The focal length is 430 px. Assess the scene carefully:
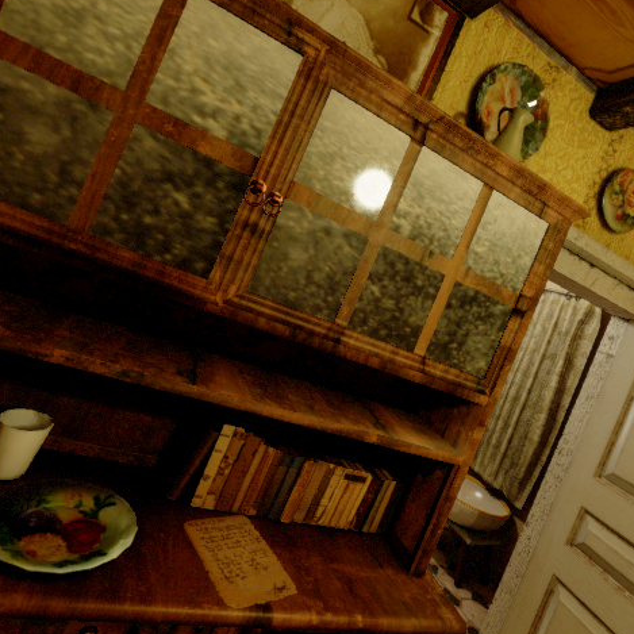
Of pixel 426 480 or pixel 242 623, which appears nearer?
pixel 242 623

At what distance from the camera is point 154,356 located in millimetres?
1129

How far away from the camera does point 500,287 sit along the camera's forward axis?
1.24 meters

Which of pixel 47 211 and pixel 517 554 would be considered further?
pixel 517 554

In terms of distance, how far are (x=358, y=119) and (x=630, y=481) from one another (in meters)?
2.08

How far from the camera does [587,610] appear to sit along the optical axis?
201cm

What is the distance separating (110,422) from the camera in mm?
1358

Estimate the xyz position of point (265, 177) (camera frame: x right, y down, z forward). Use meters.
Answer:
(-0.11, -0.30, 0.91)

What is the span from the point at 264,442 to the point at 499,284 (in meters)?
0.84

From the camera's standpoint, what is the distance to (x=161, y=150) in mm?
867

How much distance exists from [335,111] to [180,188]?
404 mm

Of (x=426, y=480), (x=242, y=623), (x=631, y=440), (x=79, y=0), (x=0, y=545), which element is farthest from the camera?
(x=631, y=440)

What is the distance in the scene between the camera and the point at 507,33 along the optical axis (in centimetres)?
154

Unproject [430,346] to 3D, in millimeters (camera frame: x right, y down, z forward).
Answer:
(327, 81, 1214)

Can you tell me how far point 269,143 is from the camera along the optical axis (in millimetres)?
898

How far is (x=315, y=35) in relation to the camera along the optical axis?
916mm

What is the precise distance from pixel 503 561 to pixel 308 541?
2807 mm

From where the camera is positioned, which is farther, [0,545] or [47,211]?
[0,545]

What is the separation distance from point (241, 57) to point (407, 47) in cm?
86

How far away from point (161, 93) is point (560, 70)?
65.0 inches

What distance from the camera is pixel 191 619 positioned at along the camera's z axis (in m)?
0.98

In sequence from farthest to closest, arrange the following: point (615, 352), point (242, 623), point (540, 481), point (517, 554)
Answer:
1. point (540, 481)
2. point (517, 554)
3. point (615, 352)
4. point (242, 623)

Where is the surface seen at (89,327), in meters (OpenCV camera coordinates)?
(-0.56, 0.02, 1.15)
